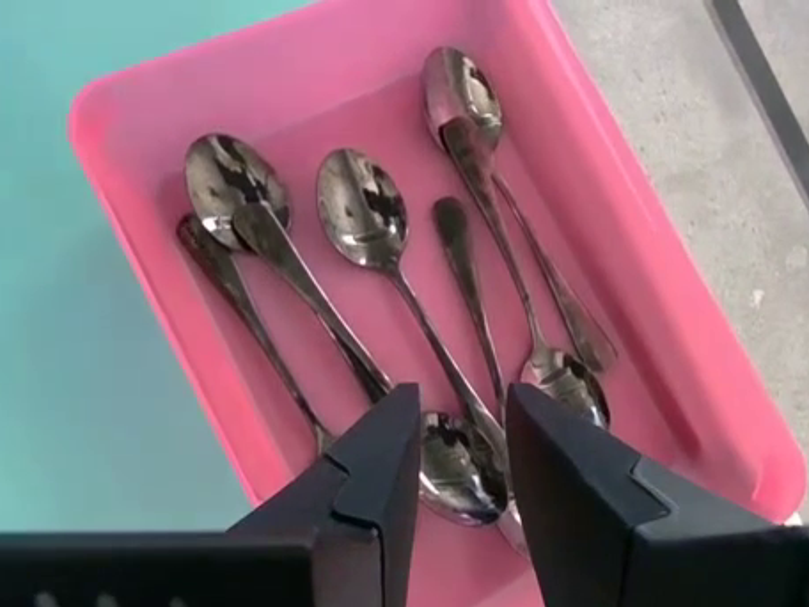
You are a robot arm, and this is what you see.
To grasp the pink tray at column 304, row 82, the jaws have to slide left.
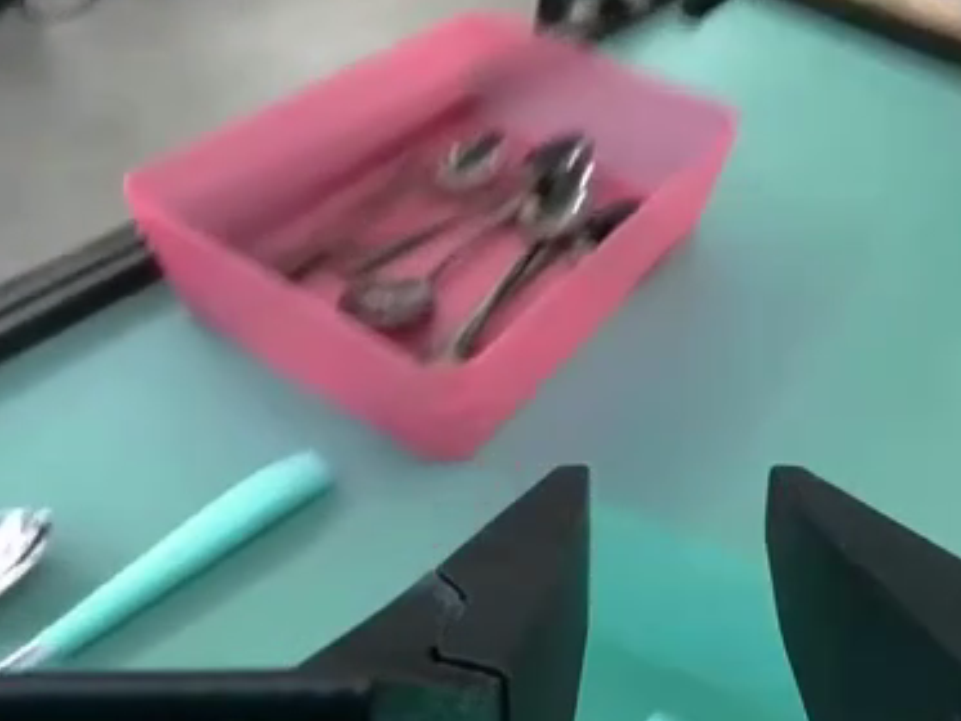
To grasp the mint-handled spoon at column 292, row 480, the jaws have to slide left.
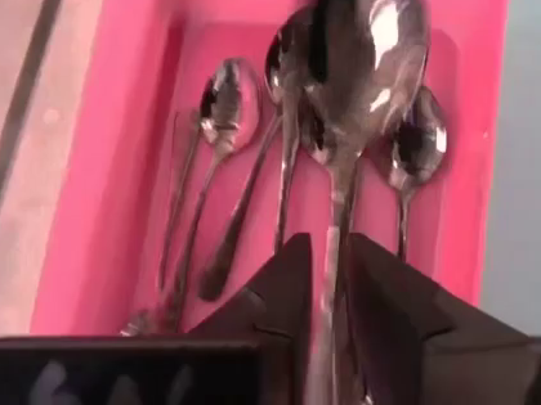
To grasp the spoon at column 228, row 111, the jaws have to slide left.
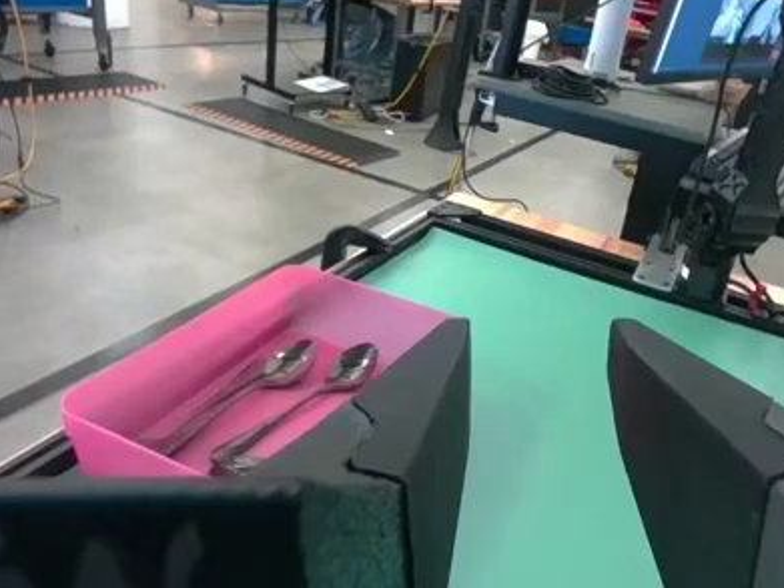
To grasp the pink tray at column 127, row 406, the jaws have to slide left.
